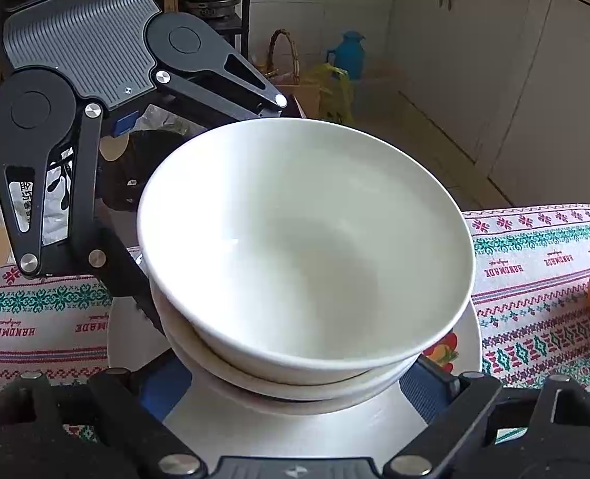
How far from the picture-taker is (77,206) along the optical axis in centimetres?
13.6

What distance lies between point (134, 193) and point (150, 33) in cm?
69.7

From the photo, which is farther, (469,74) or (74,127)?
(469,74)

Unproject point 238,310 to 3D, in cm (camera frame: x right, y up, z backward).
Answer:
(-2.0, -2.4, -13.2)

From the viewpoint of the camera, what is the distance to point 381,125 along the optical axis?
1608mm

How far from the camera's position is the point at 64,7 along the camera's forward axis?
13.1 centimetres

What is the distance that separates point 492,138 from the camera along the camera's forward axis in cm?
115.4

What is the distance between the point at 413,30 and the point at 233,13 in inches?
28.81

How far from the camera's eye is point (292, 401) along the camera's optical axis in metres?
0.10

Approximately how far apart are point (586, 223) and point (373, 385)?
1.203 feet

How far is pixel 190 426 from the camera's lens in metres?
0.16

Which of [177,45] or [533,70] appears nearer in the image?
[177,45]

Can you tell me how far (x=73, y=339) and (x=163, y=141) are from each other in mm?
826

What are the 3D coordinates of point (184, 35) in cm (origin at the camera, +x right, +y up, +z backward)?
(-5.7, 10.7, -18.0)

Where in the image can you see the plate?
(362,416)

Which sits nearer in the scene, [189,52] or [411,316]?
[411,316]

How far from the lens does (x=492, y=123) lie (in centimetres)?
114.1

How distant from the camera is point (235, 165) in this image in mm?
143
